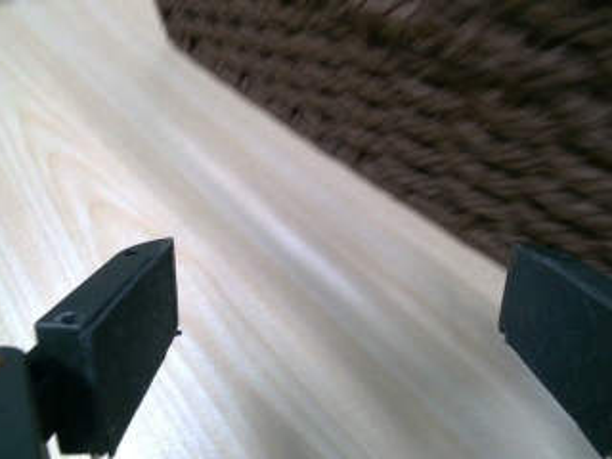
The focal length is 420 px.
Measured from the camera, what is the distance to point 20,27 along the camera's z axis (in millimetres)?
264

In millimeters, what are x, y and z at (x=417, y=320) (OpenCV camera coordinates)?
(38, 31, 143)

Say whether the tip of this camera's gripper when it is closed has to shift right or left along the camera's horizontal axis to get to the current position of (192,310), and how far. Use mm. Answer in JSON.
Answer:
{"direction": "left", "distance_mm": 47}

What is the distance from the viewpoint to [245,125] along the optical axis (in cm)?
20.2

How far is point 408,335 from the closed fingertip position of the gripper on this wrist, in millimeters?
49

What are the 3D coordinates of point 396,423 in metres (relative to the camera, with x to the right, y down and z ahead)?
(0.027, 0.058, 0.125)

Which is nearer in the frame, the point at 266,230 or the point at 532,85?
the point at 532,85

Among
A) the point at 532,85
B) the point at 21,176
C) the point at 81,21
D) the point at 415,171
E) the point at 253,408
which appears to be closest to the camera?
the point at 532,85

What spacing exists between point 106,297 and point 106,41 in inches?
9.41

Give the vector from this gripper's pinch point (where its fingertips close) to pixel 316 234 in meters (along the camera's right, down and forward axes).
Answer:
(-0.002, -0.005, 0.052)

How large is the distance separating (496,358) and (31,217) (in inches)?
7.47

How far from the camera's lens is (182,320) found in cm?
14.7

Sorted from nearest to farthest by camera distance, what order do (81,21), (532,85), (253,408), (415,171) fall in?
(532,85)
(253,408)
(415,171)
(81,21)

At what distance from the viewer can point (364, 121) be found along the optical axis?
15.5 cm

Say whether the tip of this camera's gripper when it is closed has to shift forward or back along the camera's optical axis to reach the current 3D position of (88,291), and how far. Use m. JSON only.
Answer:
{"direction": "back", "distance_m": 0.042}

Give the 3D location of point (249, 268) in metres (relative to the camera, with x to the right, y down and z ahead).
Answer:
(-0.021, 0.015, 0.157)

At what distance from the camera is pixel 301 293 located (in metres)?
0.15

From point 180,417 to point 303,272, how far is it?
2.49 inches

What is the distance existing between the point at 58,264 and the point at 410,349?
13.7 centimetres

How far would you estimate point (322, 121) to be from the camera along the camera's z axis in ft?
0.57

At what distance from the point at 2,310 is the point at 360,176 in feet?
0.49

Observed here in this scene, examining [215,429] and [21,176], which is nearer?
[215,429]

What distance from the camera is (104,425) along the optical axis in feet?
0.21

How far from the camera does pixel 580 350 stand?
0.07 meters

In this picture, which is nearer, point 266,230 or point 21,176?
point 266,230

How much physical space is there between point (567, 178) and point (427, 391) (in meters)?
0.08

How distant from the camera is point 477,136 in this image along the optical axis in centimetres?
12.9
